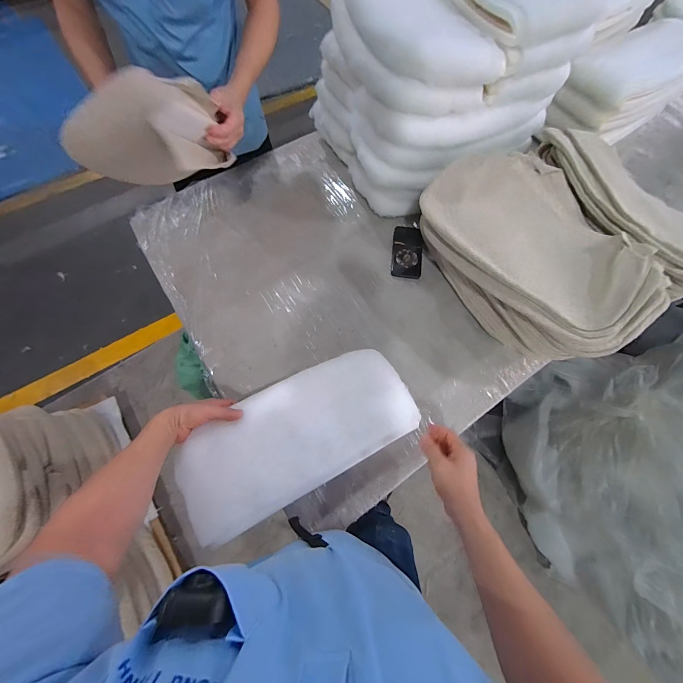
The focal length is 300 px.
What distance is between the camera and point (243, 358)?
0.725 metres

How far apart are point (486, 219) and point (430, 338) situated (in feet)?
0.943

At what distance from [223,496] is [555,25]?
107.9cm

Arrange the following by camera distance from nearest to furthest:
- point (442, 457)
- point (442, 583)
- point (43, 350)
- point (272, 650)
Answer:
point (272, 650) < point (442, 457) < point (442, 583) < point (43, 350)

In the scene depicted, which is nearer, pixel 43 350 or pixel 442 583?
pixel 442 583

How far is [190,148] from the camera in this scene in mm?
568

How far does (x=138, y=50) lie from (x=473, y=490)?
3.865ft

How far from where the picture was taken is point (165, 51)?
687 millimetres

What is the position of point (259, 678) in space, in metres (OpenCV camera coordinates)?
(-0.052, 0.211, 0.189)

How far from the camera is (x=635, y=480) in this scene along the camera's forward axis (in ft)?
2.939

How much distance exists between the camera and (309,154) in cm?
97.4

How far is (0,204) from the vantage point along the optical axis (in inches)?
74.65

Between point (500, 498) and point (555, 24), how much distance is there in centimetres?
146.2

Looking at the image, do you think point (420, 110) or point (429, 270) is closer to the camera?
point (420, 110)

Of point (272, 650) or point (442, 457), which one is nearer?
point (272, 650)

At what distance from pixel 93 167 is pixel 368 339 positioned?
0.617 metres

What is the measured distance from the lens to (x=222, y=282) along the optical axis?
2.623 feet

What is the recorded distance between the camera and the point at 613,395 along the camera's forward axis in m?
1.018

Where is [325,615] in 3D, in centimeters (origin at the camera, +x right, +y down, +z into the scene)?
(-1.4, 22.7, 24.9)

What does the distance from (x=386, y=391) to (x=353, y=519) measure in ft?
0.849

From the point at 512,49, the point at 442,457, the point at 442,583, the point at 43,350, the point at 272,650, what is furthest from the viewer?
the point at 43,350

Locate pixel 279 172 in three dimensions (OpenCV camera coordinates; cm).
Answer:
(-19.5, -53.2, 94.5)

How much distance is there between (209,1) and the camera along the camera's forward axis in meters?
0.643
